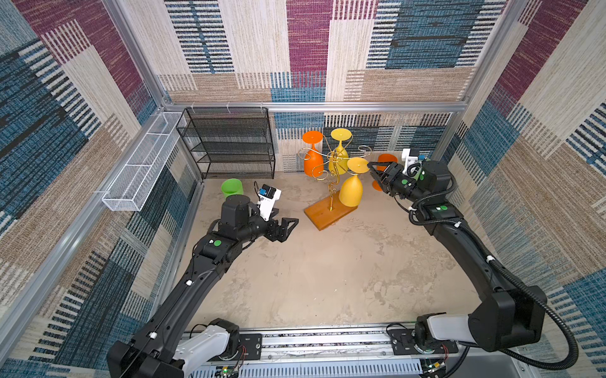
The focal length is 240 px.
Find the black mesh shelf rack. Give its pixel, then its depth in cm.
(226, 143), 113.0 cm
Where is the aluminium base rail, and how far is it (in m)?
(356, 353), 0.739 m
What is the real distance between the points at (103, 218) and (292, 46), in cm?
78.7
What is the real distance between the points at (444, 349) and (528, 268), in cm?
35.6
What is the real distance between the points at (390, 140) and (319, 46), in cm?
55.7
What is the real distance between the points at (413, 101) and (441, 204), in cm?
57.8
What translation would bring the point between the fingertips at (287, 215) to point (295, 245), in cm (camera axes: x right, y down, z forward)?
1.3, 14.0, 24.2
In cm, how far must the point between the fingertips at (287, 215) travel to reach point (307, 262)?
28.9
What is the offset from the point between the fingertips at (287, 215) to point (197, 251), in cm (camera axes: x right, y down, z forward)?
-17.4, 5.7, -23.1
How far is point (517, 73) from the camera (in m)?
0.753
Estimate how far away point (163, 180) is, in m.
0.961
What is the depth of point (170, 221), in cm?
100.3
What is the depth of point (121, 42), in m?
0.756
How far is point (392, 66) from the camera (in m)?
0.881
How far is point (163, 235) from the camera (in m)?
0.941
